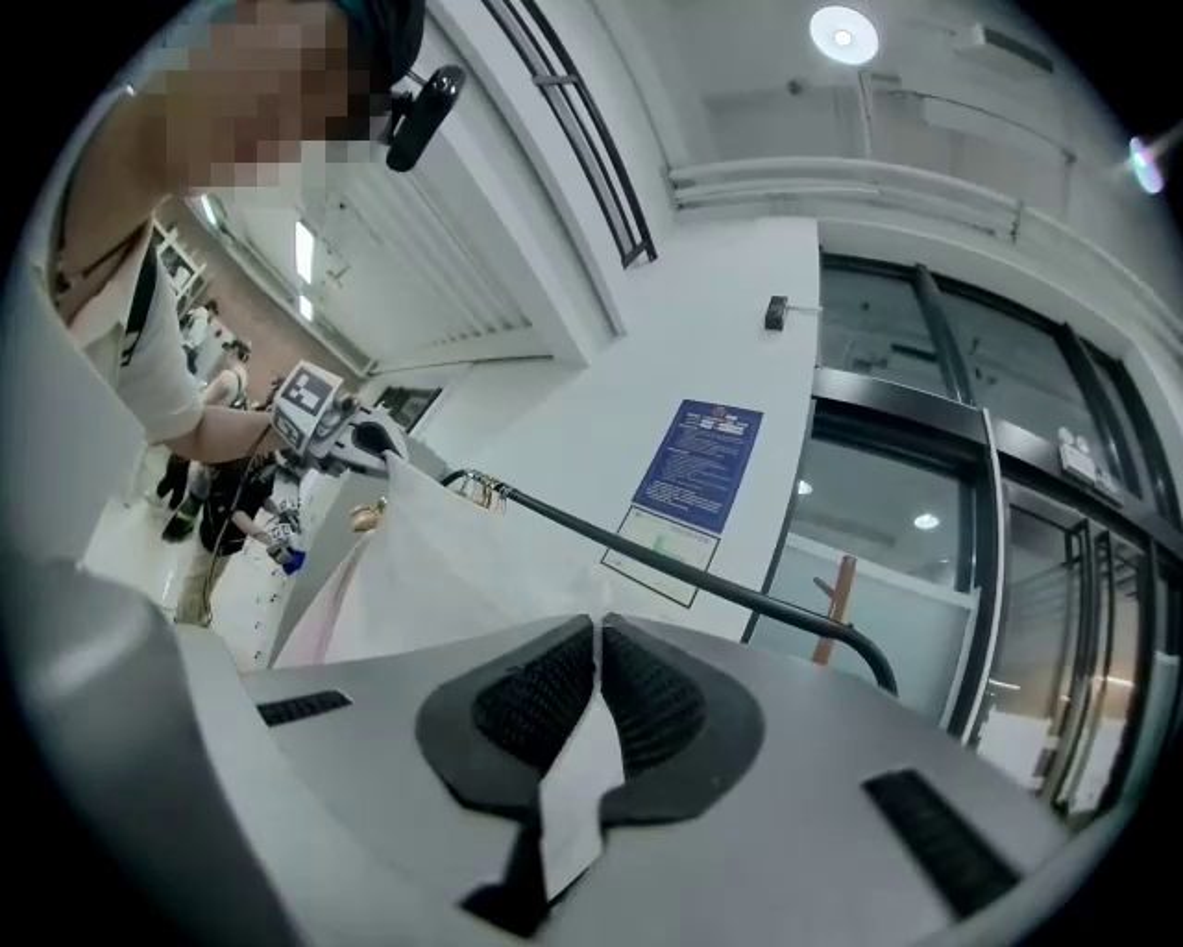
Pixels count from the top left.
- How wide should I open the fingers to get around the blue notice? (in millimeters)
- 279 millimeters
